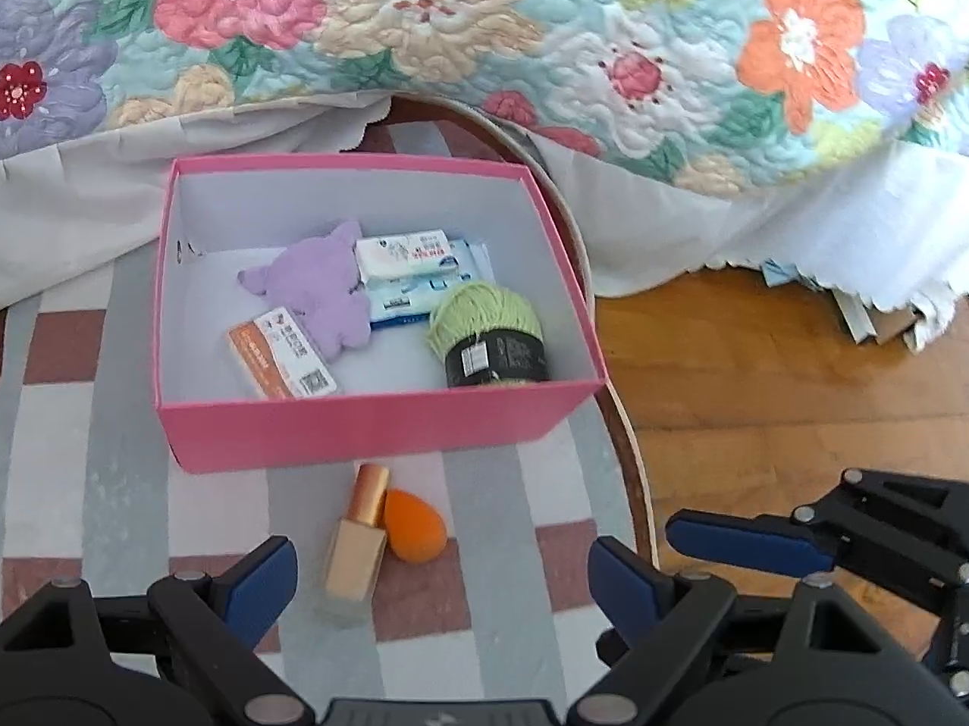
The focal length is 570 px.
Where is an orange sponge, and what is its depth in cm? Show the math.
Position in the image: (417, 527)
Edge pixels: (404, 491), (424, 562)
Size in the image = sqrt((424 - 404)^2 + (562 - 491)^2) = 74 px
Real size: about 4.9 cm
Distance from the camera = focal length * real size / size in the image = 570 * 4.9 / 74 = 37.7 cm
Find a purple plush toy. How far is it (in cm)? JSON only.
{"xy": [318, 288], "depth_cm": 41.8}
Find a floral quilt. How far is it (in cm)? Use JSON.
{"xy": [432, 23], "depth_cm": 32.0}
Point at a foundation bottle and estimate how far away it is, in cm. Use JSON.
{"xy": [356, 553], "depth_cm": 34.4}
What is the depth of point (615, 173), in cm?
42.9
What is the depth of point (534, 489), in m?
0.433
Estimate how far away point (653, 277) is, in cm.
53.2
